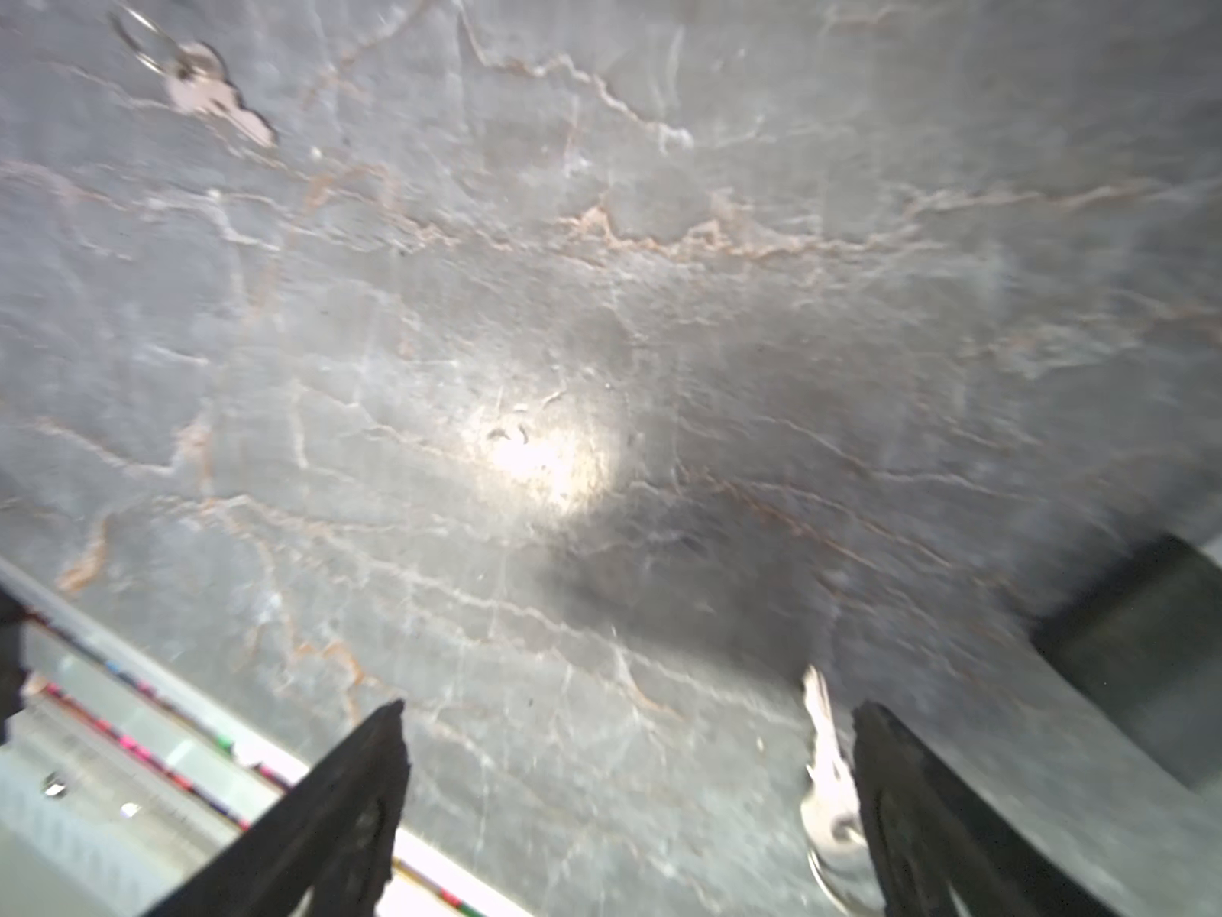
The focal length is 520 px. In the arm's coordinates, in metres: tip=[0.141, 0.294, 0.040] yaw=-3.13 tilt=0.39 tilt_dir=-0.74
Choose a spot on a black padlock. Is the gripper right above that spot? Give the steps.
Black padlock: pixel (1190, 658)
Going straight down, the gripper lands at: (659, 644)
Error right in the image ≈ 0.089 m
Error up in the image ≈ 0.020 m, after correcting for the viewing angle (in raw pixels, the point is below the landing spot)
Image right, in the arm's axes = (cos(yaw), sin(yaw)) = (cos(-3.13), sin(-3.13)) = (-1.000, -0.012)
Image up, in the arm's axes = (-sin(yaw), cos(yaw)) = (0.012, -1.000)
Move = error right × image right + error up × image up = 0.089 × (-1.000, -0.012) + 0.020 × (0.012, -1.000) = (-0.089, -0.021) m
Goal = tip + move = (0.141, 0.294) + (-0.089, -0.021) = (0.052, 0.273) m
Distance to move = √((-0.089)² + (-0.021)²) = 0.091 m
Lined up (within 0.02 m)? 0.091 ≥ 0.02, so no
